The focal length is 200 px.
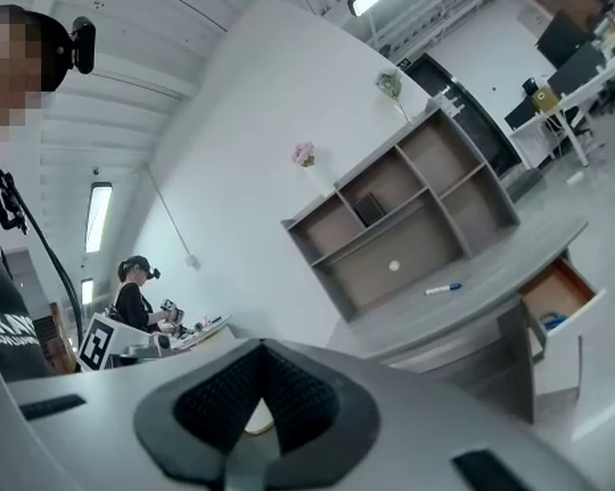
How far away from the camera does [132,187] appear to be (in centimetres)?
170.9

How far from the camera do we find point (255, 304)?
52.78 inches

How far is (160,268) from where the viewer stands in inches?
70.00

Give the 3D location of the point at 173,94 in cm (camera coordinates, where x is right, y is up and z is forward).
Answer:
(-106.9, 131.1, 121.4)

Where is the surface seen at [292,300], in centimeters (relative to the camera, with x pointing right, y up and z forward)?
(-8.4, -34.0, 122.0)

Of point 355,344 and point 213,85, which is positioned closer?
point 355,344

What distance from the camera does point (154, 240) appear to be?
5.705 feet

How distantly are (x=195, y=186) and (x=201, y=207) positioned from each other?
0.597 ft

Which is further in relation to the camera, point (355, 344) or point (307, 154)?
point (307, 154)

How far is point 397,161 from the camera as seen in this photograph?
855mm

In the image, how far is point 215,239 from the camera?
1380 millimetres

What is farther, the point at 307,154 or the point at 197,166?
the point at 197,166

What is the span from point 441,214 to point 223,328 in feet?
4.406

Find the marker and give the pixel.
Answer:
(442, 289)

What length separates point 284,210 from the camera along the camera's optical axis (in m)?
1.132

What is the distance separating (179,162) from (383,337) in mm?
1829

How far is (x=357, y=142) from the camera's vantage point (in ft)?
3.023
